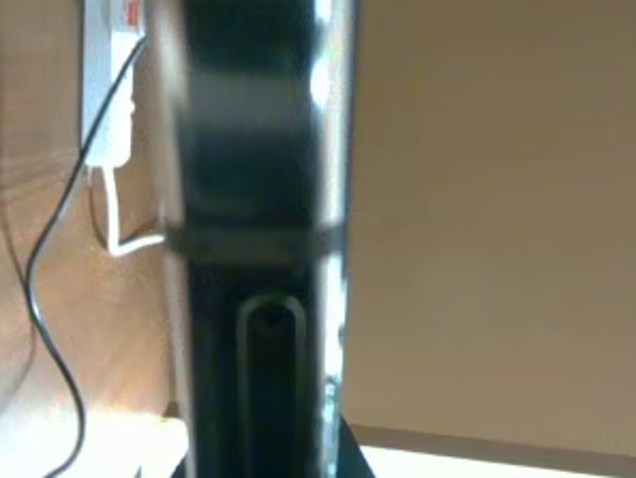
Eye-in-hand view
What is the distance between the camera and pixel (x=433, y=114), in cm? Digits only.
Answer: 92.0
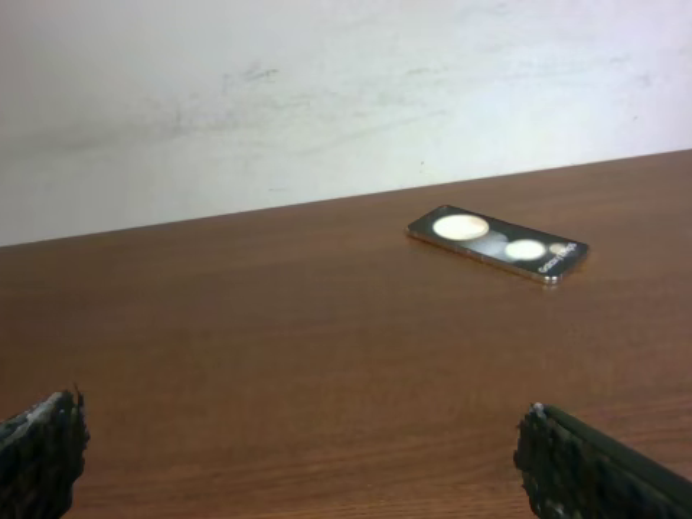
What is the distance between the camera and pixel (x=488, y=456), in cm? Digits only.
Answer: 27.7
